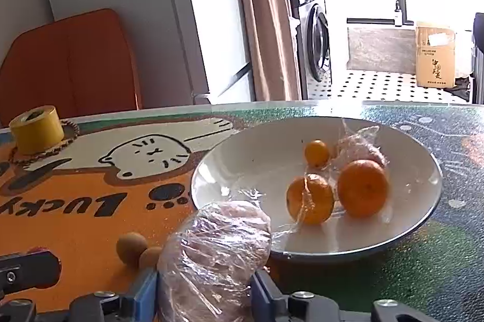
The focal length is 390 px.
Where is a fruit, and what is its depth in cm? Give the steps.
Location: (362, 182)
Edge pixels: (362, 159), (362, 218)
Size in the image = 218 - 159 = 59 px
Physical size ≈ 4.5 cm
Distance from the camera = focal length * physical size / size in the image = 390 * 4.5 / 59 = 29.7 cm
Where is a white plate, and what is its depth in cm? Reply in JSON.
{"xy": [258, 161], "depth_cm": 37.2}
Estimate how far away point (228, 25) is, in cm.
114.0
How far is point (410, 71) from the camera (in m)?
2.54
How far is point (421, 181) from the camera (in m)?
0.27
